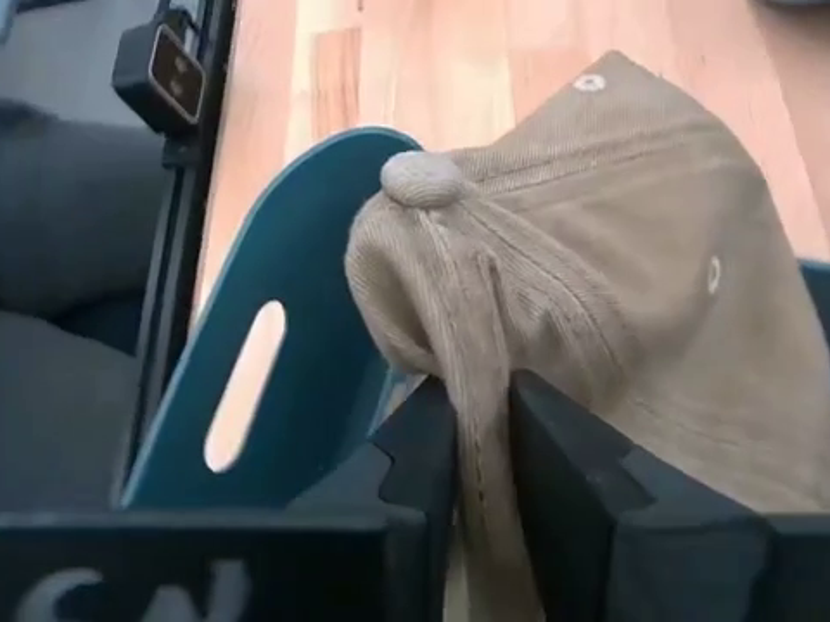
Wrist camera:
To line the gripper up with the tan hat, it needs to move 1.1 inches to the right.
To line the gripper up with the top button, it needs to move 0.5 inches to the left.
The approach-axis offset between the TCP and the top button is 0.2 inches.
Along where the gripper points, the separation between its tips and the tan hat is 0.7 inches.
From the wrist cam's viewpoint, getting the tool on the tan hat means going up.
